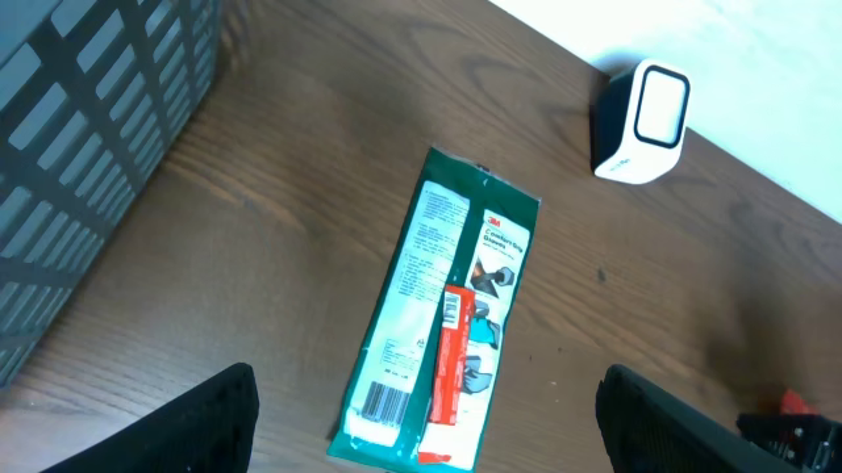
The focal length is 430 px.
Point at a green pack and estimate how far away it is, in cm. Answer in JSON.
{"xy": [469, 224], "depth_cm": 43.1}
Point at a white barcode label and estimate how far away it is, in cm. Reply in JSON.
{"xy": [387, 400], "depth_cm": 36.7}
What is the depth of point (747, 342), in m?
0.565
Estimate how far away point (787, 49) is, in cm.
46.5
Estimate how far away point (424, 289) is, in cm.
39.8
